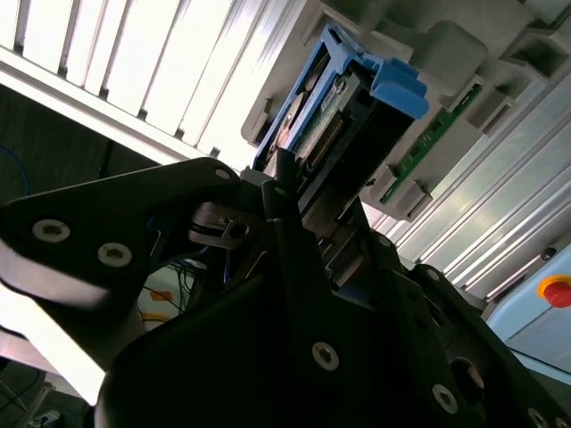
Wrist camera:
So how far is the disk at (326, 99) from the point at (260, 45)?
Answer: Roughly 0.194 m.
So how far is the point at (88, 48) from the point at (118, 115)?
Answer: Roughly 0.063 m.
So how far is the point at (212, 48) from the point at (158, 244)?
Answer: Roughly 0.269 m.
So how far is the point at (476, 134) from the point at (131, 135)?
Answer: Roughly 0.346 m.
